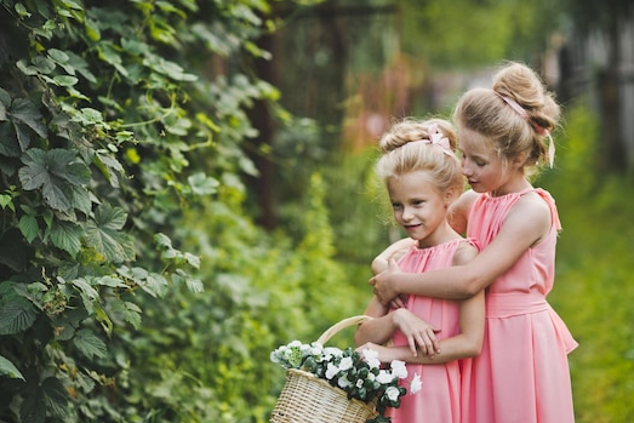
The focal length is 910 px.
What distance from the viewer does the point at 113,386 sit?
150 inches

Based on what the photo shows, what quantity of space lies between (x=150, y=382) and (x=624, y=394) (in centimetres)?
287

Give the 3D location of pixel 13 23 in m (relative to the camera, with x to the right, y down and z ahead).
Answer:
(-0.99, -0.61, 3.01)

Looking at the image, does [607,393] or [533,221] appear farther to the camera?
[607,393]

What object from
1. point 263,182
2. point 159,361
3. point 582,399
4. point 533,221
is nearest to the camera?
point 533,221

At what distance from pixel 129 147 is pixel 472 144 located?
1.50 m

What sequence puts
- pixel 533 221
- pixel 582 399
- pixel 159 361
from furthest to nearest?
pixel 582 399
pixel 159 361
pixel 533 221

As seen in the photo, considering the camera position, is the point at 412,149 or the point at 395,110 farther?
the point at 395,110

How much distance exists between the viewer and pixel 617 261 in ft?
29.8

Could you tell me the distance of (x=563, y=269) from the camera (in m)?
8.94

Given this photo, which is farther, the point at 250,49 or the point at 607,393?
the point at 607,393

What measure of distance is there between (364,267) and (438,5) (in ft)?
20.3

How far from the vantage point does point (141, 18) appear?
3907 mm

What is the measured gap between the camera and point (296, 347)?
2.89m

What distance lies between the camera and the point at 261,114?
25.5ft

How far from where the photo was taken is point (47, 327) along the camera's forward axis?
3.02 m

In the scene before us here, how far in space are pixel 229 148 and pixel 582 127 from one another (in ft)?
39.8

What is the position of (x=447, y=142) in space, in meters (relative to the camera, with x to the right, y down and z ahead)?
(0.45, -0.24, 3.10)

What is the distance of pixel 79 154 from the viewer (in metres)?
3.07

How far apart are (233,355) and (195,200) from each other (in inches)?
49.1

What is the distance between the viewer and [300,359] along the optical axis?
2.89m

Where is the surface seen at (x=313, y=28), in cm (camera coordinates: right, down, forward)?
(-4, -187, 931)

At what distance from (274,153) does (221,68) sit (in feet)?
5.46
